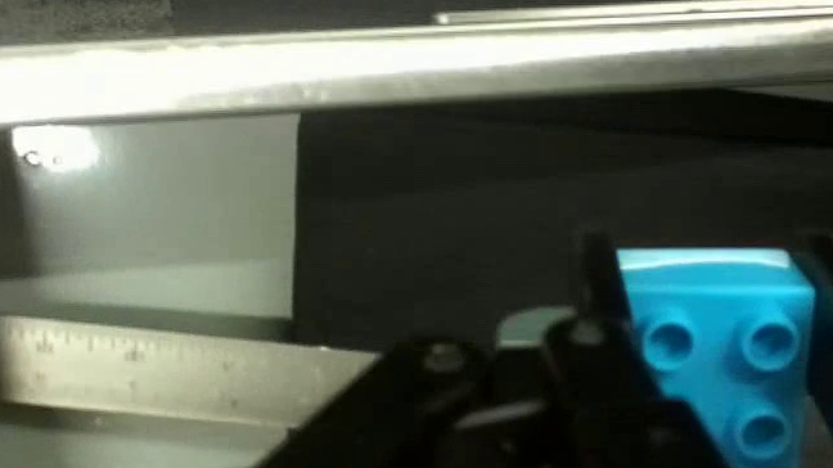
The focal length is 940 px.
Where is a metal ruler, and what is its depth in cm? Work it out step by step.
Location: (152, 365)
Opposite edges: (156, 417), (164, 332)
Size in the image = sqrt((164 - 156)**2 + (417 - 332)**2) = 85 px
Actual size ~ 2.8 cm
Depth = focal length * actual size / size in the image = 940 * 2.8 / 85 = 31.0 cm
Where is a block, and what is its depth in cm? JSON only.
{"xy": [725, 338], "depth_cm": 15.2}
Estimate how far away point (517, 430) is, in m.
0.12
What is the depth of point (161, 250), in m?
0.31
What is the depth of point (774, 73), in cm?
25.3
